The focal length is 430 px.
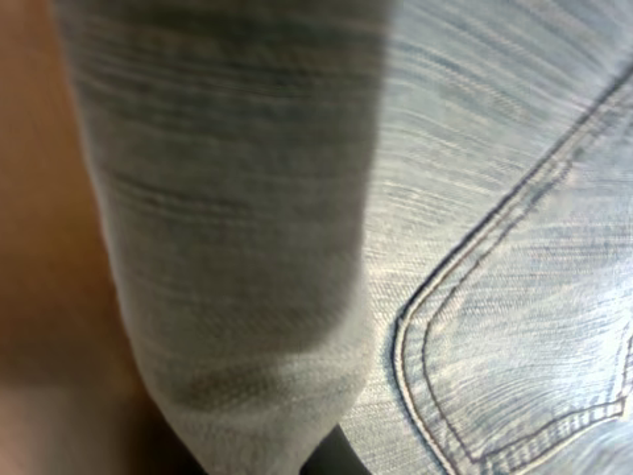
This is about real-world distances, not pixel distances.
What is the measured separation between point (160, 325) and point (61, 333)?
19mm

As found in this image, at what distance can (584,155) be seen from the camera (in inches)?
6.77

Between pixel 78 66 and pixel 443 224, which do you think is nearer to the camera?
pixel 78 66

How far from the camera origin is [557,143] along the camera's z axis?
160 mm

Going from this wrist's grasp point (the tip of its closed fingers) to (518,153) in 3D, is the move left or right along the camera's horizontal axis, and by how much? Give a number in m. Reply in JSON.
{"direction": "right", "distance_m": 0.079}

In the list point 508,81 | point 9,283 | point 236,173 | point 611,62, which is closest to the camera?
point 9,283

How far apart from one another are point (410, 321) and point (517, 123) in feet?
0.25

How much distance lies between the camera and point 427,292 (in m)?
0.15

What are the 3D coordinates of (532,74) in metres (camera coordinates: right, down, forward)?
(0.069, -0.052, 0.144)

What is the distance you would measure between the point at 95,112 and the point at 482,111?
0.376 ft

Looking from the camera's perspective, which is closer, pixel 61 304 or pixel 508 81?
pixel 61 304

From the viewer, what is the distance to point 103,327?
8.2 centimetres

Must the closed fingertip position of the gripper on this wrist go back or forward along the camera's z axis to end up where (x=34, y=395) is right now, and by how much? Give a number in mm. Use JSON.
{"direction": "back", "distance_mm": 17}

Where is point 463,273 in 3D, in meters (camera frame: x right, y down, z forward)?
(0.052, 0.013, 0.158)

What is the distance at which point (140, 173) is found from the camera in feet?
0.28

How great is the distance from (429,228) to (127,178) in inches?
3.85

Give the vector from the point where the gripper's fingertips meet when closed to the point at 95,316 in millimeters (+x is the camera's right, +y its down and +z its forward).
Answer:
(-34, -18, -14)

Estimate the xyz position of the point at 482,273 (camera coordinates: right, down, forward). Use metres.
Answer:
(0.060, 0.013, 0.163)

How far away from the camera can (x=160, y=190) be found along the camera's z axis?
0.09m

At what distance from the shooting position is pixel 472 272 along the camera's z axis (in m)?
0.16

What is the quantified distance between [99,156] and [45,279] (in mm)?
26

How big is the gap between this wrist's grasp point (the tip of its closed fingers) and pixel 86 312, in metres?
0.04

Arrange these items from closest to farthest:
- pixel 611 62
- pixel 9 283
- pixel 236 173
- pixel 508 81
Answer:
pixel 9 283
pixel 236 173
pixel 508 81
pixel 611 62

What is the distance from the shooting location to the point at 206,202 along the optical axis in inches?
3.72

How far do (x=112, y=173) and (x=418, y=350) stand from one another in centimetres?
11.8

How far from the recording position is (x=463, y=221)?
0.492 ft

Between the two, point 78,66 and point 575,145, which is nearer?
point 78,66
